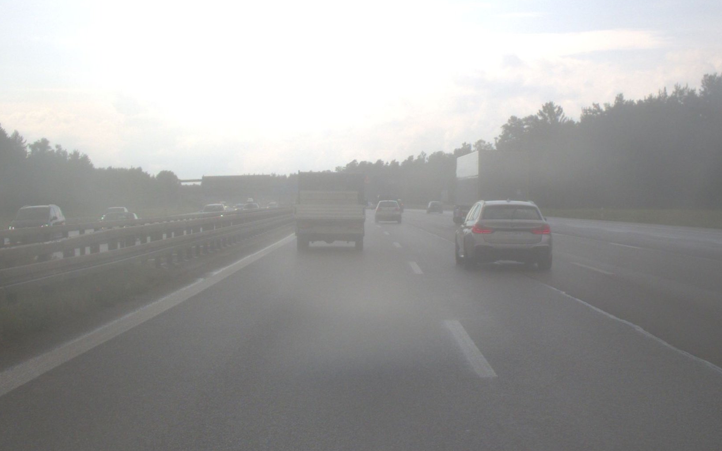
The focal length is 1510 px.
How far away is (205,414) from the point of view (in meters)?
10.5

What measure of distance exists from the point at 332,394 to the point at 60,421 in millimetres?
2272

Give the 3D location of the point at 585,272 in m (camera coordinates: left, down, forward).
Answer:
(-4.43, 0.92, 29.84)

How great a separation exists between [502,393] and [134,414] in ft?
9.74

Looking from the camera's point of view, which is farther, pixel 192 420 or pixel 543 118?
pixel 543 118

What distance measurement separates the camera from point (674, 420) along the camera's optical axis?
1051 centimetres

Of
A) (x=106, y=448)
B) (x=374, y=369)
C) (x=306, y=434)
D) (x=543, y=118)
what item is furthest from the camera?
(x=543, y=118)

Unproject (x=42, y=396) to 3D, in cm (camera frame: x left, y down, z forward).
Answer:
(246, 131, 1173)

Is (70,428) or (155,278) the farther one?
(155,278)

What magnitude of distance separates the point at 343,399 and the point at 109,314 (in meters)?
8.33

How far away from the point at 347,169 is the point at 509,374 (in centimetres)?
3213

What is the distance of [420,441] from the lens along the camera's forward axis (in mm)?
9405

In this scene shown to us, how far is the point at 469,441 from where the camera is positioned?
966 centimetres

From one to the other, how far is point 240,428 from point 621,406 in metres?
2.91

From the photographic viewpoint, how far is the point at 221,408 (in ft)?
35.2

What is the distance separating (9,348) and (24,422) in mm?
4396

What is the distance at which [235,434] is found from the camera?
9712 millimetres

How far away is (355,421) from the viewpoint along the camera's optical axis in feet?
33.6

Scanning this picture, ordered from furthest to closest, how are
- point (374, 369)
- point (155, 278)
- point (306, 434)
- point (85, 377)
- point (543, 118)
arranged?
point (543, 118), point (155, 278), point (374, 369), point (85, 377), point (306, 434)

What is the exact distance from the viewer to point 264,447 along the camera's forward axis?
30.1 feet

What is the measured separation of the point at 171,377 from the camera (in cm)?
1266

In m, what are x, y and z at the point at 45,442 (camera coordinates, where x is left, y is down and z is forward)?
(1.91, 1.31, 9.21)

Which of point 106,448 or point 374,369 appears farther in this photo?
point 374,369
